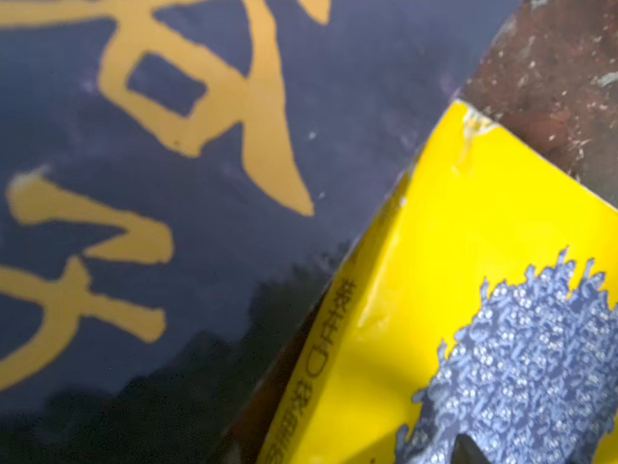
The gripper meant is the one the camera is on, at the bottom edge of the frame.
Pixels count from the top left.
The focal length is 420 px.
How far do the fingertips need to slide left or right to match up with the navy book @ (364, 69)?
Right 3 mm
State the up/down offset of the navy book @ (364, 69) from the gripper's pointing line in the end effector's frame.
Up 77 mm
Along the gripper's pointing direction, how far is the fingertip plane from the navy book @ (364, 69)?
About 10 mm
